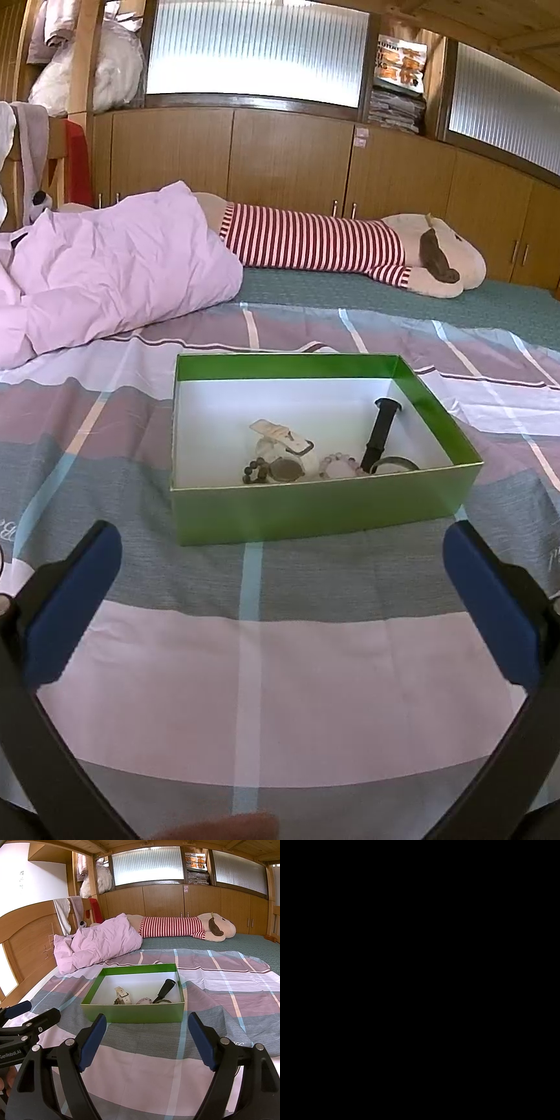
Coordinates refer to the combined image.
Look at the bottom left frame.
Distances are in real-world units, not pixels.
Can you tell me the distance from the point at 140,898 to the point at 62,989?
1.058 meters

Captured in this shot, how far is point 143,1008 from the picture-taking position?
0.311 metres

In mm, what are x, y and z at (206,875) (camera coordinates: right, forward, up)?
(731, 999, 1186)

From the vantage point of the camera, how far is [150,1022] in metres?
0.339

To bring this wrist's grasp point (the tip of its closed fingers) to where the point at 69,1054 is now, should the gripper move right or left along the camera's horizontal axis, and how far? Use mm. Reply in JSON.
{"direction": "left", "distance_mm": 51}

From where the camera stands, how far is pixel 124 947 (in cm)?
75.2

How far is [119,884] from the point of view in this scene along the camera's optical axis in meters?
1.115

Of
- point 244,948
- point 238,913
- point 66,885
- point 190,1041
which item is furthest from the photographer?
point 66,885

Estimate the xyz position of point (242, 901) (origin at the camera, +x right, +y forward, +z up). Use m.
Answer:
(1.021, 0.863, 0.810)

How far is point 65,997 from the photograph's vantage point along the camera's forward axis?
1.500 feet

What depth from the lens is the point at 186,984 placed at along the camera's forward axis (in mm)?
439

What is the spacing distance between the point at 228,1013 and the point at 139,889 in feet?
4.100

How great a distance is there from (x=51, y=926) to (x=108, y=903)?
0.716 m

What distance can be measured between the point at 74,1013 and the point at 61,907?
73.0 centimetres

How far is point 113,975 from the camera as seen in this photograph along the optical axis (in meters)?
0.511

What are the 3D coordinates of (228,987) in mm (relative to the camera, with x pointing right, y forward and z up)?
(325, 410, -26)

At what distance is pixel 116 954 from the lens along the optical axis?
2.433 ft

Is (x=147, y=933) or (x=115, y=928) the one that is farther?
(x=147, y=933)

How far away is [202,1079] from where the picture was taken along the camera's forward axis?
188 millimetres

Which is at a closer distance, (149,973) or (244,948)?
(149,973)

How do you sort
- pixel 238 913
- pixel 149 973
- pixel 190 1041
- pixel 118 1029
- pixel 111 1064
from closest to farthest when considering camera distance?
pixel 111 1064 → pixel 190 1041 → pixel 118 1029 → pixel 149 973 → pixel 238 913

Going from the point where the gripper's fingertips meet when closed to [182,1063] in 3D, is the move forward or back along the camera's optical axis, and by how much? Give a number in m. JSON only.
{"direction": "forward", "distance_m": 0.102}

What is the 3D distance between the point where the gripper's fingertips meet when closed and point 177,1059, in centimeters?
19.1

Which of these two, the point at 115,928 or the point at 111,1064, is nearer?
the point at 111,1064

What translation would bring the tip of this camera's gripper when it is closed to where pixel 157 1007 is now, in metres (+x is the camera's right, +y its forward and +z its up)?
(0.032, 0.178, -0.028)

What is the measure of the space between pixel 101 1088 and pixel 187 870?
1.682 metres

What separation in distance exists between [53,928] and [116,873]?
90.9 centimetres
